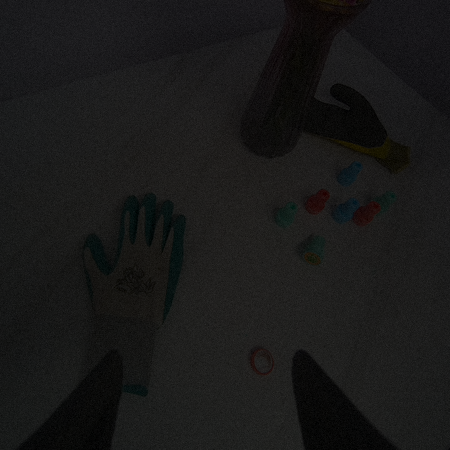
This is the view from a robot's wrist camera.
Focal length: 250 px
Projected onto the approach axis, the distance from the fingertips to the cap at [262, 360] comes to 133 mm.
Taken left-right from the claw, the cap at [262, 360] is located 60 mm right.
